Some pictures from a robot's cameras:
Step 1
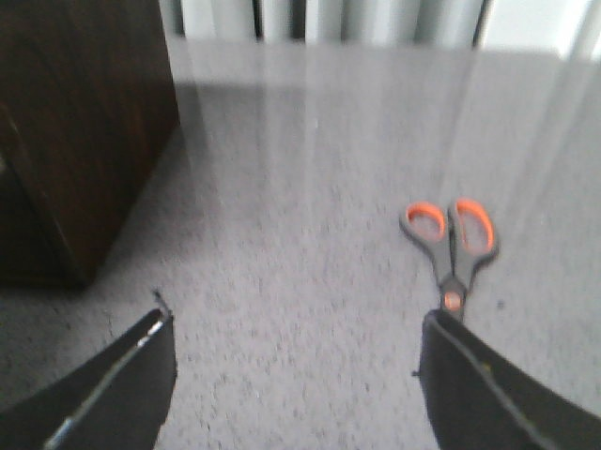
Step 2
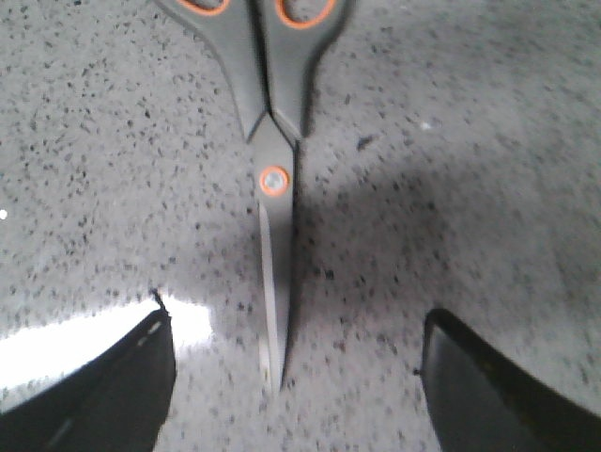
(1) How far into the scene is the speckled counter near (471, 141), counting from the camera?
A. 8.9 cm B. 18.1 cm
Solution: B
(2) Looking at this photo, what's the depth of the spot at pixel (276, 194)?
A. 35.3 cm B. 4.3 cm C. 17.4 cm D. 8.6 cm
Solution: C
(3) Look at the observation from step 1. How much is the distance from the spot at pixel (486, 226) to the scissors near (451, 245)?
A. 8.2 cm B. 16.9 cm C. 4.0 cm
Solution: C
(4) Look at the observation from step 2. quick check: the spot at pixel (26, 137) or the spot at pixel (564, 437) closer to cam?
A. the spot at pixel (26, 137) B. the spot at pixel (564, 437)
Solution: B
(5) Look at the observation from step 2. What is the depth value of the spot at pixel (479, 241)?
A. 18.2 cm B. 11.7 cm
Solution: A
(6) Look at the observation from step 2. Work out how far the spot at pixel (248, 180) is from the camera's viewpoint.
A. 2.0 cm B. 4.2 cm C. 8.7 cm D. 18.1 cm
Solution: D
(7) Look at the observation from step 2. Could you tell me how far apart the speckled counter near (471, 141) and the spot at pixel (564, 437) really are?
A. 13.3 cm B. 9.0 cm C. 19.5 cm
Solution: A
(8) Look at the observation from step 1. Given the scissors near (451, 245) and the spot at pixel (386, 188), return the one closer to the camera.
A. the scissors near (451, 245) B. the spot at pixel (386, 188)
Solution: A
